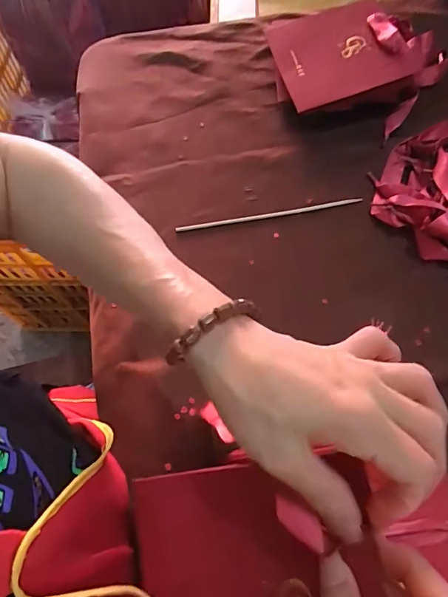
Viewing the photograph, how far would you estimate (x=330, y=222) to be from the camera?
44.2 cm

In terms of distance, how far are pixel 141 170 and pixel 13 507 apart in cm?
38.5

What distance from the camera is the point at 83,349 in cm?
99.5

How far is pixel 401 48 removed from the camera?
46.8cm

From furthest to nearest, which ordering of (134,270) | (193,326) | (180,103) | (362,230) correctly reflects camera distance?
(180,103) > (362,230) > (134,270) > (193,326)

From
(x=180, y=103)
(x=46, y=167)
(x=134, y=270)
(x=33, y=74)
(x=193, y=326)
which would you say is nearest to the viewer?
(x=193, y=326)

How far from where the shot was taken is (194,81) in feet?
1.720

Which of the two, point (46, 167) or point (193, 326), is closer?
point (193, 326)

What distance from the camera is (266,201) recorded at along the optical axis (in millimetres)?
453

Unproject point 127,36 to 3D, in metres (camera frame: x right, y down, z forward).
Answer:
(-0.130, -0.354, 0.564)

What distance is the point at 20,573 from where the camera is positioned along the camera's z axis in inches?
6.60

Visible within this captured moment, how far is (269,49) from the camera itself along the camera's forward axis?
21.38 inches

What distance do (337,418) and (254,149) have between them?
1.261ft

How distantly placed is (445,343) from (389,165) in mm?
205

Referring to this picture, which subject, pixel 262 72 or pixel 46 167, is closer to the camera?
pixel 46 167

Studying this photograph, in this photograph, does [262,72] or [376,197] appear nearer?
[376,197]

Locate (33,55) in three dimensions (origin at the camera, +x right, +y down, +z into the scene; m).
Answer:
(-0.402, -0.515, 0.883)

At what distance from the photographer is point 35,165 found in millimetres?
249

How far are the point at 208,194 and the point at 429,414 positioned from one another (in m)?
0.329

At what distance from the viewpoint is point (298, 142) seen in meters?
0.490

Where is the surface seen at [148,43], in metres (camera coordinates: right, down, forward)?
(-0.102, -0.344, 0.562)

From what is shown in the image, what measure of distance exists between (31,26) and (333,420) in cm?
97.7

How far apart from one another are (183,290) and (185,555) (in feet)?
0.491
